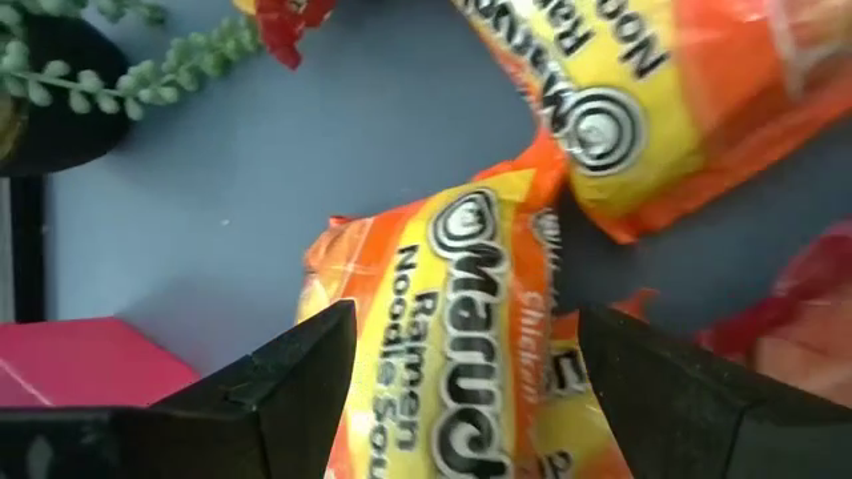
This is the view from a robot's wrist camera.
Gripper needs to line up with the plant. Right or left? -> left
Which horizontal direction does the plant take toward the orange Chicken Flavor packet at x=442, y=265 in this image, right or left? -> right
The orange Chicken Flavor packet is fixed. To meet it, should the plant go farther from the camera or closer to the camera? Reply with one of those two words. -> closer
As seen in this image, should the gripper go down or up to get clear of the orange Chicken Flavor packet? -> down
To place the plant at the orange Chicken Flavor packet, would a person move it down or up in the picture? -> down
